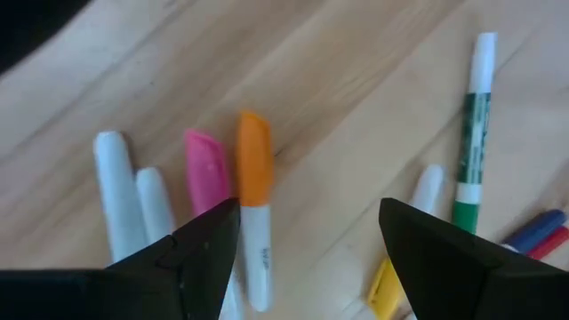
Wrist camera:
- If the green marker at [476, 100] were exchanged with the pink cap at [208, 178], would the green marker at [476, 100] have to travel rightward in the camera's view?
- no
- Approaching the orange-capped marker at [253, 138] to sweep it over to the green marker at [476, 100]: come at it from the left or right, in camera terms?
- left
